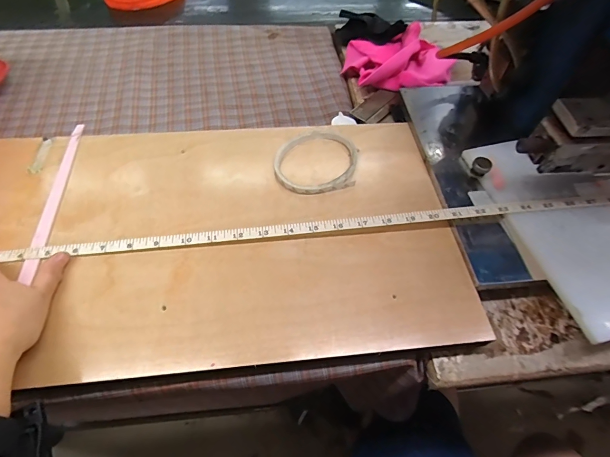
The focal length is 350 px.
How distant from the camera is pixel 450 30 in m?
0.641

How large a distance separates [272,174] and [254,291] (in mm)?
142

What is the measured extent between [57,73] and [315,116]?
15.80 inches

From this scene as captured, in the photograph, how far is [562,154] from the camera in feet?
1.064

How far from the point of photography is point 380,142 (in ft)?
1.457

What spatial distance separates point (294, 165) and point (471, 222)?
0.674ft

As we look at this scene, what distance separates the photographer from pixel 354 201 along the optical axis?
1.292 feet

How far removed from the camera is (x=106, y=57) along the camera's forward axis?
22.20 inches

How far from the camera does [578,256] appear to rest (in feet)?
1.143

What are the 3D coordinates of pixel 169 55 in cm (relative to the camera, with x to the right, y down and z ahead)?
(-22.1, -28.3, 57.5)

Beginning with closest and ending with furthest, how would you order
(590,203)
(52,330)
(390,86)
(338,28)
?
(52,330), (590,203), (390,86), (338,28)

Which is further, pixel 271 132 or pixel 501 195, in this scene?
pixel 271 132

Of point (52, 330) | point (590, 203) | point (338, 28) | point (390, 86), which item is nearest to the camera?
point (52, 330)

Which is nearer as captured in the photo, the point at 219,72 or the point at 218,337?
the point at 218,337

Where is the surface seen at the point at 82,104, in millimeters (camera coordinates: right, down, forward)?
(-314, -176, 497)

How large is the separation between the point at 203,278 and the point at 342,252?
0.136 m

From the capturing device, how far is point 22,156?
40.7 cm

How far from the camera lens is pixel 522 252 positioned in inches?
13.95

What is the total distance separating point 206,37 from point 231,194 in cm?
37.5

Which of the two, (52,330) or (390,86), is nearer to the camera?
(52,330)

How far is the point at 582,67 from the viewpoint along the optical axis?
0.400m

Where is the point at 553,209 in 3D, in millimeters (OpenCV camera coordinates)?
(263, -20, 376)

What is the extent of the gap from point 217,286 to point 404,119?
33.1cm
